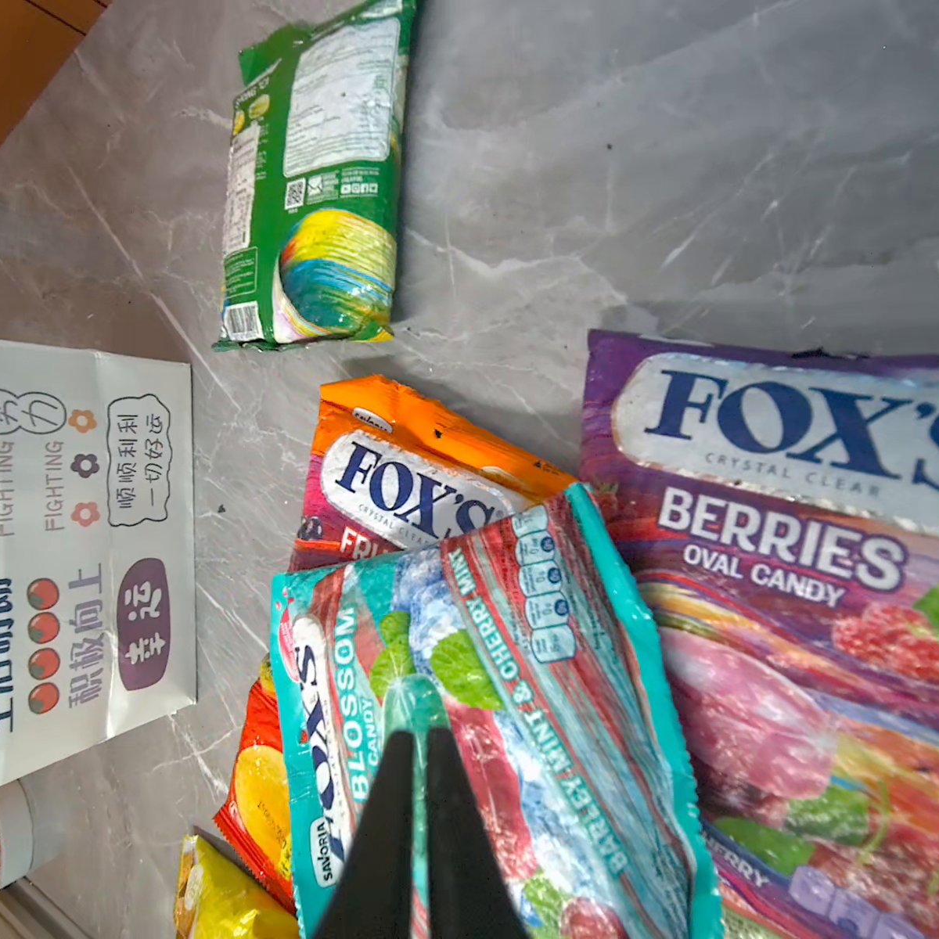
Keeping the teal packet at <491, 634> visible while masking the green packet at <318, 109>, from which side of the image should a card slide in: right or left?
Left.

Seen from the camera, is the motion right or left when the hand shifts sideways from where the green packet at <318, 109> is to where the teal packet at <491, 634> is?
Right.

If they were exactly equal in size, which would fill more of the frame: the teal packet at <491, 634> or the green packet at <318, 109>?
The teal packet.

